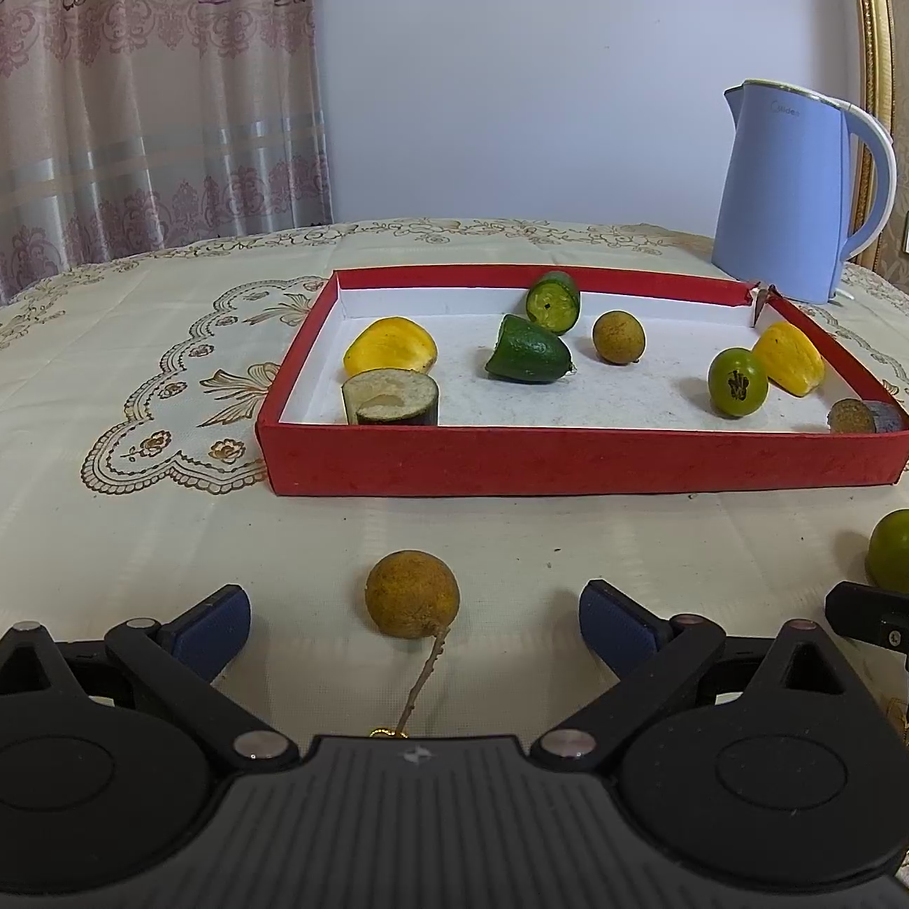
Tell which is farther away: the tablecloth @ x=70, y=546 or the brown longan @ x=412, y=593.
The tablecloth is further.
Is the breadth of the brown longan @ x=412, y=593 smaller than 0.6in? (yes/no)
No.
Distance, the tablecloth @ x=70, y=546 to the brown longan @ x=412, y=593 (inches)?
roughly 5.8in
